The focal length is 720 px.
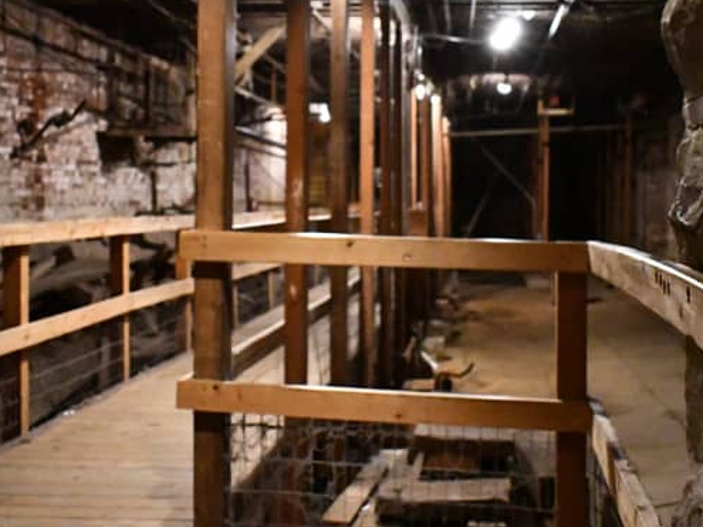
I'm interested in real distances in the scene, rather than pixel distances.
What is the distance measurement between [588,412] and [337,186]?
10.9 feet

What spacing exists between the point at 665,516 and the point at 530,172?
1535 centimetres

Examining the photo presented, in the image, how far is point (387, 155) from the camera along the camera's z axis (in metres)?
7.03

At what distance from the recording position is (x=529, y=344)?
7946mm

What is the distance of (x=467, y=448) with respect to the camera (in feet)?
15.7

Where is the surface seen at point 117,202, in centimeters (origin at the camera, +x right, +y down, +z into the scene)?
(-317, -87, 1009)

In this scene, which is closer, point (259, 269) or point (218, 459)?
point (218, 459)

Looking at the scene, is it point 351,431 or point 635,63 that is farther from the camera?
point 635,63

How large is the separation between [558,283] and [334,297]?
303cm

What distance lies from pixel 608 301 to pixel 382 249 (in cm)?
886

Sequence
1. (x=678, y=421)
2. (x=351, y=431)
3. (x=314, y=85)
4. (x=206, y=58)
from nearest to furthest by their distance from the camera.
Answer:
(x=206, y=58)
(x=678, y=421)
(x=351, y=431)
(x=314, y=85)

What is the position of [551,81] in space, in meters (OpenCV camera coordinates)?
(3.75, -3.40, 12.92)

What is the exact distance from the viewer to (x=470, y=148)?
736 inches

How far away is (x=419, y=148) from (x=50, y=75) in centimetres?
523

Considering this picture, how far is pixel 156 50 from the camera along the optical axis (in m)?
10.9

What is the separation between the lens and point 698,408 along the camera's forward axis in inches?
63.8

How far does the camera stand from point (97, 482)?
3368 mm

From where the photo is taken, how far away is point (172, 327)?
35.5 feet

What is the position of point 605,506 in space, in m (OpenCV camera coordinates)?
(1.04, 0.98, 2.98)

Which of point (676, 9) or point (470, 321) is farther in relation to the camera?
point (470, 321)

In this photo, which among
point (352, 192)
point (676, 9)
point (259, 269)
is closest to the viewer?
point (676, 9)

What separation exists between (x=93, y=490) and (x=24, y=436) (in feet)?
3.35

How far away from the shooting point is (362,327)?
6353 mm
